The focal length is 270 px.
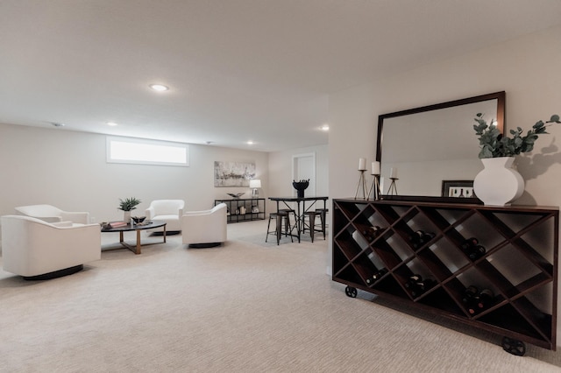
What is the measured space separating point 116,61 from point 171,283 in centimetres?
232

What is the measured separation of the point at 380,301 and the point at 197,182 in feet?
20.4

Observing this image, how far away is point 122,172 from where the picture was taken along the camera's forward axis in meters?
6.30

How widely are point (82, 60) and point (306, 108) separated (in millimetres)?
2670

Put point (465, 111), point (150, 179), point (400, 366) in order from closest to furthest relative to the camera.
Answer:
1. point (400, 366)
2. point (465, 111)
3. point (150, 179)

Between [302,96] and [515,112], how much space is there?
215 centimetres

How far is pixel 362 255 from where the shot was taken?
2686 mm

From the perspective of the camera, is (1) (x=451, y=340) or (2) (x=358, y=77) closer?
(1) (x=451, y=340)

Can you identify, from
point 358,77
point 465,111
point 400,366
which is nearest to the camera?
point 400,366

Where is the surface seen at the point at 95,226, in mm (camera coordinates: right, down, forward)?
(-2436, 527, 3520)

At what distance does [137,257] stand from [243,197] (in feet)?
16.0

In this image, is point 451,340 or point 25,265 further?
point 25,265

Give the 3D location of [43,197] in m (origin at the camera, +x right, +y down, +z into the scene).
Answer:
(-4.77, 0.22, 5.36)

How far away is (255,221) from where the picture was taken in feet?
27.8

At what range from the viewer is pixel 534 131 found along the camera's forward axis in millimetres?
1769

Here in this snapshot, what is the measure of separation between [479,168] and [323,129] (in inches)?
139

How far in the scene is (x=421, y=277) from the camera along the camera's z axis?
2.34 m

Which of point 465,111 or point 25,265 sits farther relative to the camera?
point 25,265

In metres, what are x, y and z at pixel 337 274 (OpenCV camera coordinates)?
(0.59, 0.91, 2.74)

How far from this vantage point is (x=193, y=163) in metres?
7.54

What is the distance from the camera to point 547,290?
1859 mm

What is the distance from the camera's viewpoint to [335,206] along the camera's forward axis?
9.16 ft

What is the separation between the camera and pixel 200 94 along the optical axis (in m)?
3.34
